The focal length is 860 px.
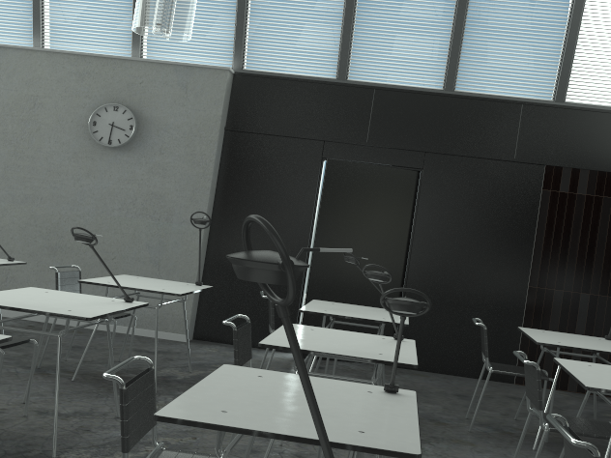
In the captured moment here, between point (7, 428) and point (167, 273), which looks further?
point (167, 273)

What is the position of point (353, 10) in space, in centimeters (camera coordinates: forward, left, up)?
(769, -43, 198)

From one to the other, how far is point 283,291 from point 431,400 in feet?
6.57

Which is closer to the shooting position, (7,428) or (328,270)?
(7,428)

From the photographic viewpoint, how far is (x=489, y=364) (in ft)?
18.5

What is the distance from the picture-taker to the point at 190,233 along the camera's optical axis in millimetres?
7822

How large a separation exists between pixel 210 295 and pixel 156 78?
207cm

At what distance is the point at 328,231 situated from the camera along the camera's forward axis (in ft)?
25.2

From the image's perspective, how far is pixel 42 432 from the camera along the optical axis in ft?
14.2

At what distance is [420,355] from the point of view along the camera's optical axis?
7810 mm

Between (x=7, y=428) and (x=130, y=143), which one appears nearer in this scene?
(x=7, y=428)

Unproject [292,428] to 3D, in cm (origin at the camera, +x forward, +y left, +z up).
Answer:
(229, 3, -53)

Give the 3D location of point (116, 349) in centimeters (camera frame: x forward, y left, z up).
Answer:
(701, 154, -98)

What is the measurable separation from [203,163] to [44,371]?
267 cm

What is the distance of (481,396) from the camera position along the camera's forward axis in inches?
218

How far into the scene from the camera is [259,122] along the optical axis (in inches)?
314

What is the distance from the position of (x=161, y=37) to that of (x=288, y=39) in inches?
103

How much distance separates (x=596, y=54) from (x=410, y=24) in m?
1.65

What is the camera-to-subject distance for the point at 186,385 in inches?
233

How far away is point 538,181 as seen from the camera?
7.69 meters

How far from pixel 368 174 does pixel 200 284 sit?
7.16 ft
